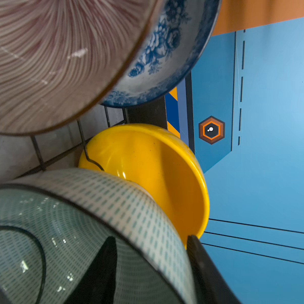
### how much further forward from the jaw tips to the blue-white floral bowl at (x=171, y=53)
Use centimetres.
8.3cm

### How far across, left or right, is the blue-white floral bowl at (x=171, y=53) from the jaws? Use centimetres.
1.4cm to the right

### how much left or right till im lined up with the pinkish striped bowl at (x=23, y=60)
Use centimetres.
6.0cm to the left

### How far does the yellow bowl at (x=154, y=171) sit to either side of the jaws? Use centimetres.
0.1cm to the right

### Estimate the distance between the camera and the yellow bowl at (x=154, y=171). Use centimetres.
15.9cm

### How far forward until the jaws are level with the pinkish striped bowl at (x=23, y=60)? Use centimetres.
2.6cm

